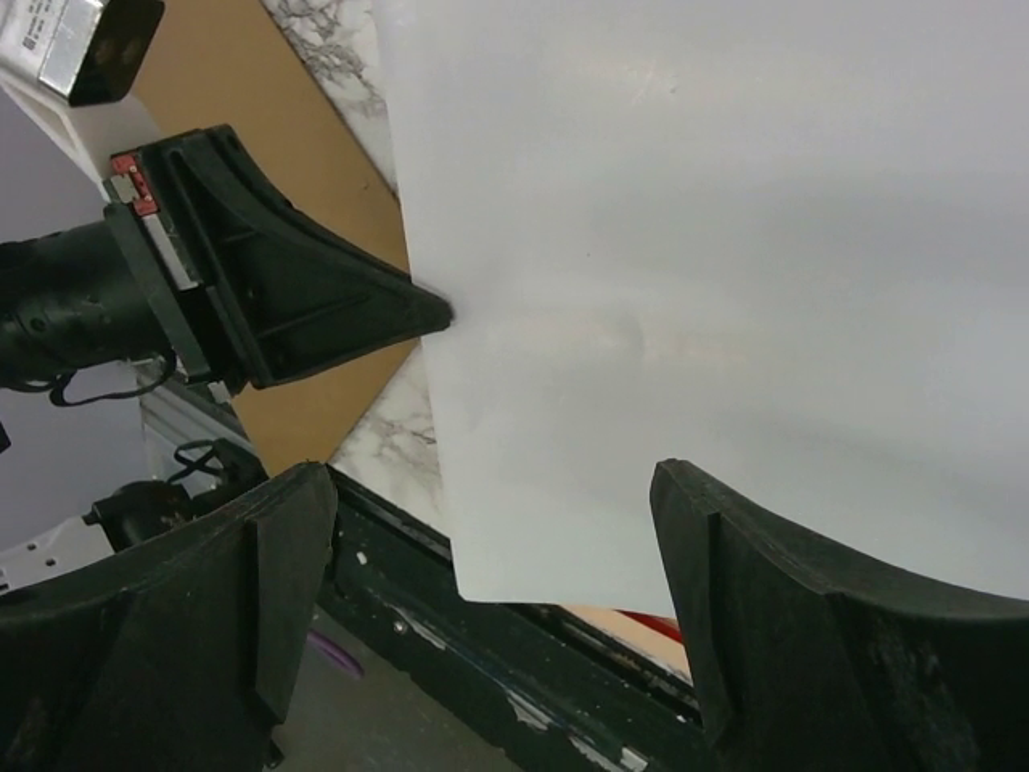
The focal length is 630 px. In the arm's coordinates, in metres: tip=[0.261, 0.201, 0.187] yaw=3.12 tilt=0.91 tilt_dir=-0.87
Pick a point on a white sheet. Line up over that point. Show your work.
White sheet: pixel (719, 232)
Spot straight below the gripper: (753, 361)
Gap right in the image ≈ -0.016 m
Gap up in the image ≈ 0.056 m
Image right, in the arm's axes = (cos(yaw), sin(yaw)) = (cos(3.12), sin(3.12)) = (-1.000, 0.022)
Image up, in the arm's axes = (-sin(yaw), cos(yaw)) = (-0.022, -1.000)
Move = gap right × image right + gap up × image up = -0.016 × (-1.000, 0.022) + 0.056 × (-0.022, -1.000) = (0.015, -0.056) m
Target = tip + move = (0.261, 0.201) + (0.015, -0.056) = (0.276, 0.145) m
Distance to move = √(0.015² + (-0.056)²) = 0.058 m
Lined up before the move (within 0.02 m)? 0.058 ≥ 0.02, so no
